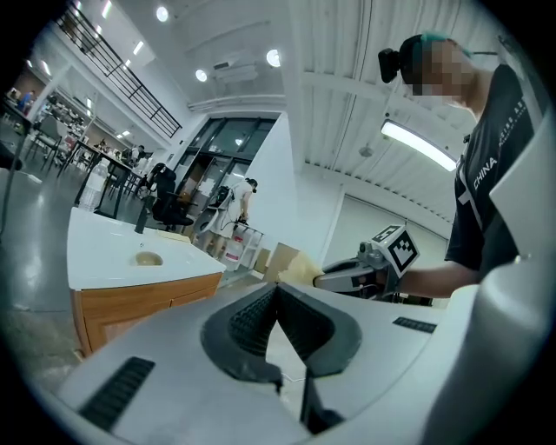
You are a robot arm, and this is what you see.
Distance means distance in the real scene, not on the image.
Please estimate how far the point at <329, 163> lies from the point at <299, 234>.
I get 5.4 feet.
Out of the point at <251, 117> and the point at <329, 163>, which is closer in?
The point at <329, 163>, by the look of it.
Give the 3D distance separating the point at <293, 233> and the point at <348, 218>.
Straight line: 4.1 feet.
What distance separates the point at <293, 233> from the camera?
Roughly 8.7 feet from the viewpoint.
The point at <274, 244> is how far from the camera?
Somewhere near 8.8 feet.
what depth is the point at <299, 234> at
8.7 feet from the camera.
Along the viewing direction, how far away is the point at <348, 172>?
It's 8.4 feet away.
